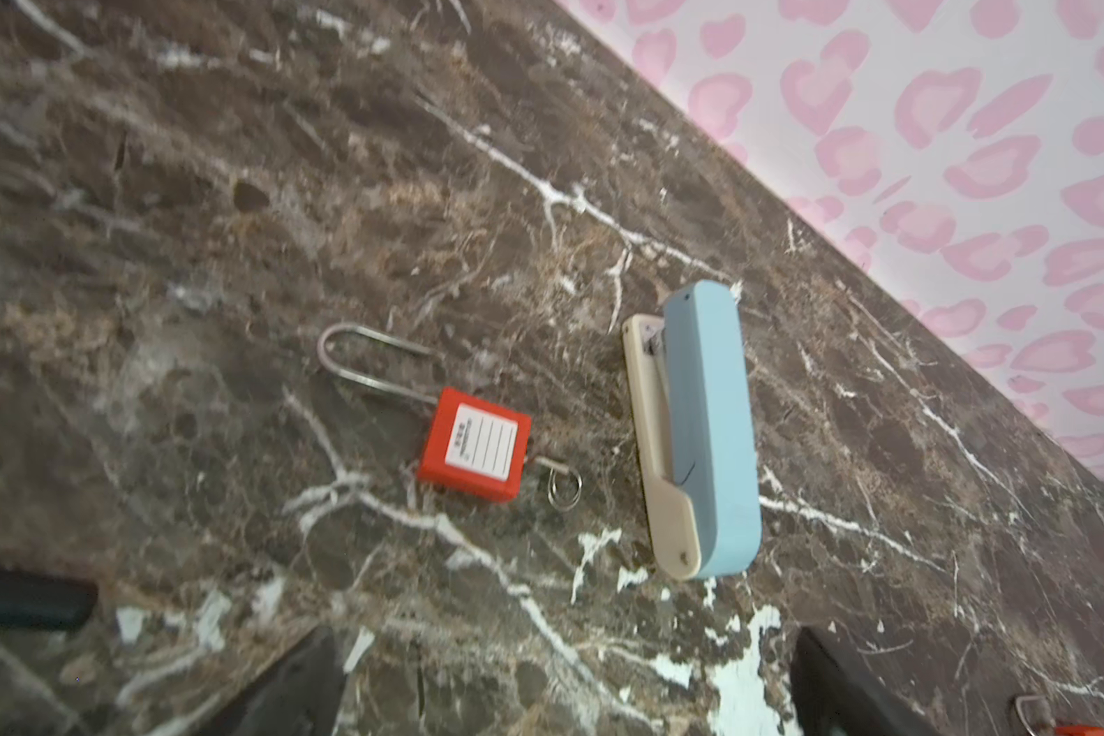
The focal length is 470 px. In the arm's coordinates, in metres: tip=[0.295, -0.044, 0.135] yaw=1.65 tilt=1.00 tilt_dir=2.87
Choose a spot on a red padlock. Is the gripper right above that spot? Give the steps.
Red padlock: pixel (475, 447)
Spot straight below the gripper: (409, 642)
Error right in the picture ≈ 0.015 m
Error up in the picture ≈ 0.074 m
Picture right, in the arm's axes = (cos(yaw), sin(yaw)) = (cos(1.65), sin(1.65)) = (-0.079, 0.997)
Picture up, in the arm's axes = (-sin(yaw), cos(yaw)) = (-0.997, -0.079)
Move = error right * picture right + error up * picture up = 0.015 * (-0.079, 0.997) + 0.074 * (-0.997, -0.079) = (-0.075, 0.009) m
New position = tip + move = (0.295, -0.044) + (-0.075, 0.009) = (0.220, -0.035) m
Distance to move = sqrt((-0.075)^2 + 0.009^2) = 0.076 m
Lined up (within 0.02 m)? 0.076 >= 0.02, so no
